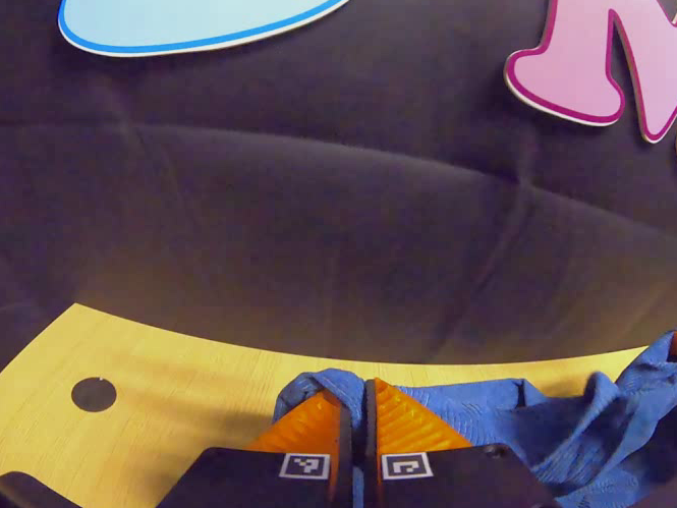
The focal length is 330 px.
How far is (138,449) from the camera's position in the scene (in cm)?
19.4

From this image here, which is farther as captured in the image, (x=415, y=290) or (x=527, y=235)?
(x=415, y=290)

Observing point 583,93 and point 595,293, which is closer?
point 583,93

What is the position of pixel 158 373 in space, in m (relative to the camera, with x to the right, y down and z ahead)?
(-0.191, 0.143, 0.284)

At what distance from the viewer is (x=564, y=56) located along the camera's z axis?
15.1cm

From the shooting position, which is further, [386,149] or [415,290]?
[415,290]

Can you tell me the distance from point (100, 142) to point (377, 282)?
29.6cm

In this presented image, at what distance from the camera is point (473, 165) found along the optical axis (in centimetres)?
21.2

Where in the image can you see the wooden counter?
(162, 416)

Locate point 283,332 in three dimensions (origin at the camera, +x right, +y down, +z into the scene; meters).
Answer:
(-0.057, 0.092, 0.324)

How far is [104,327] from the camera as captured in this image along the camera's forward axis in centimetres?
32.9

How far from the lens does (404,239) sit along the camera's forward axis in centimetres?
25.2

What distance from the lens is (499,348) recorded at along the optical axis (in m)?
0.315

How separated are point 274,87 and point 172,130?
0.303 feet

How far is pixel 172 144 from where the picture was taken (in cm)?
22.5

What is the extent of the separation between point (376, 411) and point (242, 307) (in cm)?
23.3

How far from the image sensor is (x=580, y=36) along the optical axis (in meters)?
0.136

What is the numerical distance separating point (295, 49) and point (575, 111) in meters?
0.212
